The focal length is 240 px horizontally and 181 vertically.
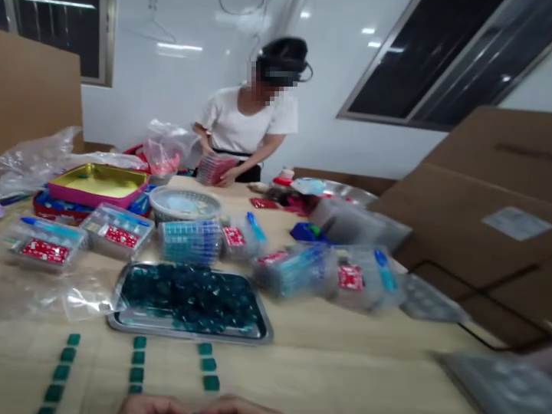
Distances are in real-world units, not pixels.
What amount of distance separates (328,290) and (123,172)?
0.72 metres

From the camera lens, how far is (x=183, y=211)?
26.70 inches

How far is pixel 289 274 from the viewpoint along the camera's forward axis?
55.5 cm

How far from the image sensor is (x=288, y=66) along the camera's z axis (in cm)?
95.7

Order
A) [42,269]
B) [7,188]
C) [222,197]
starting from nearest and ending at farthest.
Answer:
[42,269] < [7,188] < [222,197]

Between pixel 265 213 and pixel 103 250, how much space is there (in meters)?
0.66

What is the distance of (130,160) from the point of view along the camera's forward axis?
69.6 centimetres

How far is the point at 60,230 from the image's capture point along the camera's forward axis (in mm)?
365

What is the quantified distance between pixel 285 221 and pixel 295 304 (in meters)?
0.48

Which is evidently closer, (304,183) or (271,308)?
(271,308)

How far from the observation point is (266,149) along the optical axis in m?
1.23

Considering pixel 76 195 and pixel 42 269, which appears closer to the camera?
pixel 42 269

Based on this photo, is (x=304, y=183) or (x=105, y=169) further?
(x=304, y=183)

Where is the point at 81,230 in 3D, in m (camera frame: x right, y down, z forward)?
(-0.385, 0.070, 0.395)

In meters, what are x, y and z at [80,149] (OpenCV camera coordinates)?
(-0.853, -0.364, 0.865)

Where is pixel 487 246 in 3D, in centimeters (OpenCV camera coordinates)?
(45.8, 12.4, 85.9)

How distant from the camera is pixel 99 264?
465 millimetres

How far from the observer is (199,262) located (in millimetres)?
571

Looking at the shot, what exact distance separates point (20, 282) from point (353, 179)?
9.355ft

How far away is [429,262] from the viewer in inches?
37.28

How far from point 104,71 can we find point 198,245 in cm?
188.5

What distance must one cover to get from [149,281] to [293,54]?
1.08 m

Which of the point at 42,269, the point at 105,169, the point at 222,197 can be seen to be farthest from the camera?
the point at 222,197
